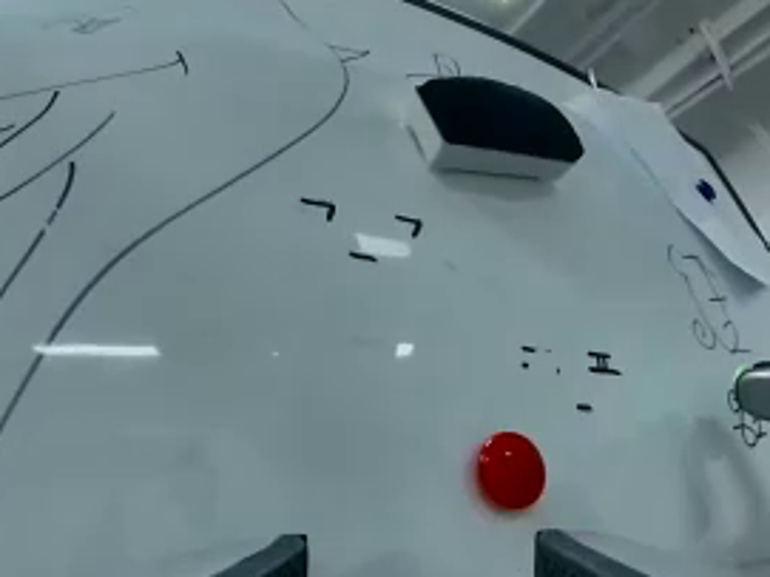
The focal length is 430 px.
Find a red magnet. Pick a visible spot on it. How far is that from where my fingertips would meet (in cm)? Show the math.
Where the fingertips would meet: pixel (450, 525), depth ~ 11.0 cm
Red magnet: pixel (512, 473), depth ~ 15.5 cm
Ahead = object depth - fingertip depth = 15.5 - 11.0 = 4.5 cm
Right of the fingertips ~ 2.7 cm
Down from the fingertips ~ 0.2 cm
Total distance = sqrt(ahead**2 + right**2 + down**2) = sqrt(4.5**2 + 2.7**2 + 0.2**2) = 5.3 cm
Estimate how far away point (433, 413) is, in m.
0.163
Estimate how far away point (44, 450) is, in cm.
10.1
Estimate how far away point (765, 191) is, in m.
1.645
